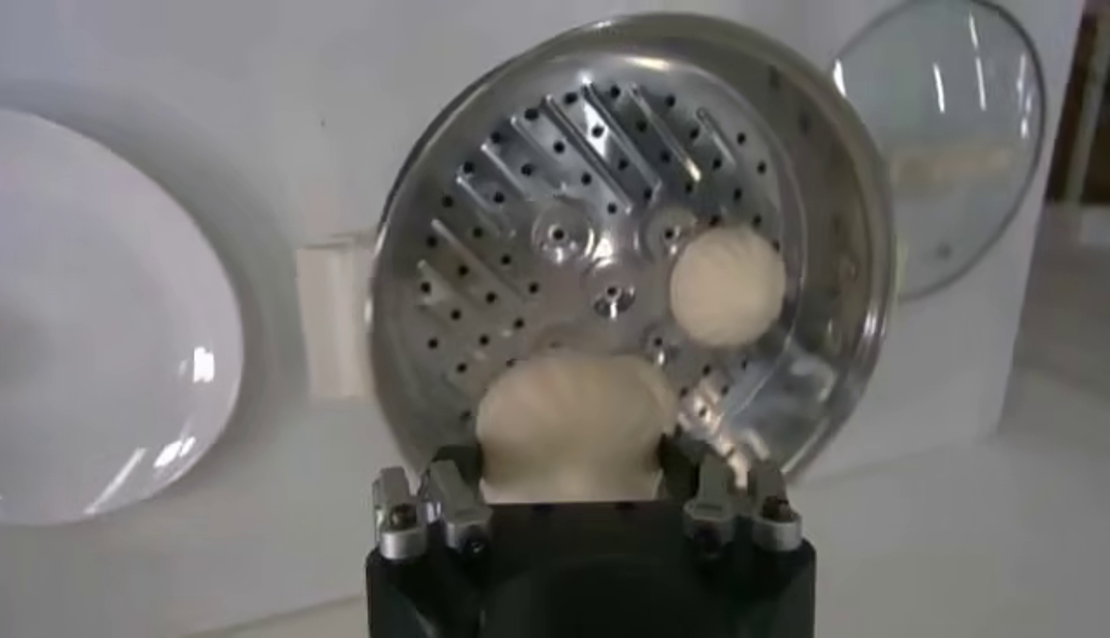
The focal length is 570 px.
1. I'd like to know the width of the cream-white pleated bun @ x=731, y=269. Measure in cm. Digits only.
6.9
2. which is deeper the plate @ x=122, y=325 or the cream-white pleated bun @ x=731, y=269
plate
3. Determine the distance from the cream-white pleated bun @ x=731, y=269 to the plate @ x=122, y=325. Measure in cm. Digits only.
45.4
